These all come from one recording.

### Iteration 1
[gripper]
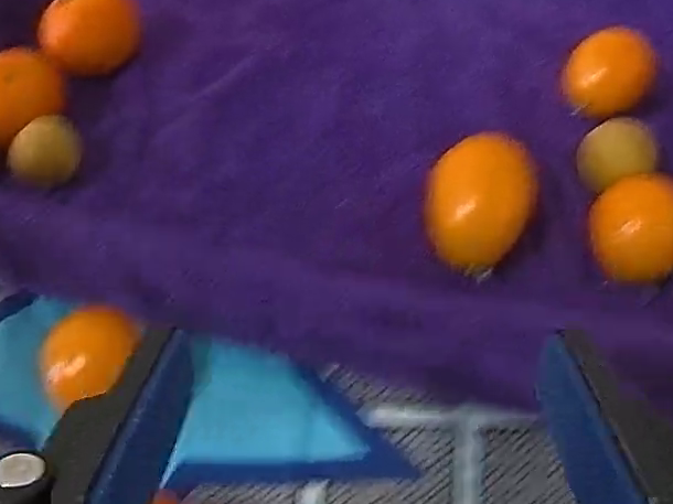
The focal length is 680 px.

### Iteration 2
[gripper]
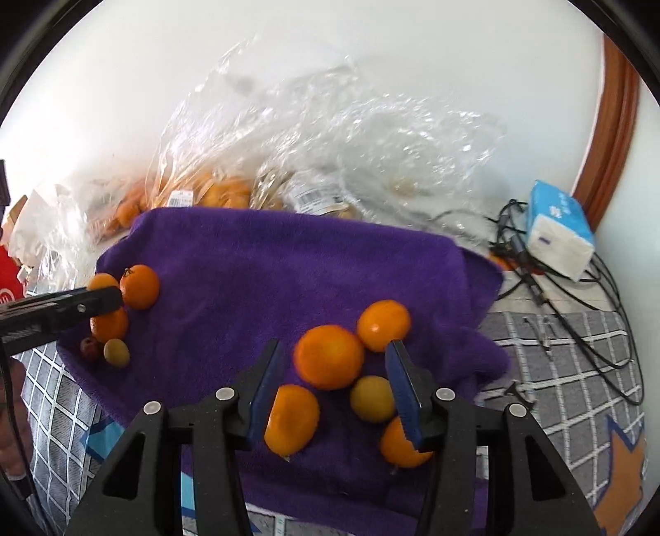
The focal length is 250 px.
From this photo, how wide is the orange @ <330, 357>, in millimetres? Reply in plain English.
About 41 mm.
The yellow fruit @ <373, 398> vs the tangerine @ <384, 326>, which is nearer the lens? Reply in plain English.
the yellow fruit
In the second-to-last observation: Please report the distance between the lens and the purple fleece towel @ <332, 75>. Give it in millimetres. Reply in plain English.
268 mm from the camera.
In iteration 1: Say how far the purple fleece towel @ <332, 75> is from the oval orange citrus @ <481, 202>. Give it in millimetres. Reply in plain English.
Looks like 97 mm.
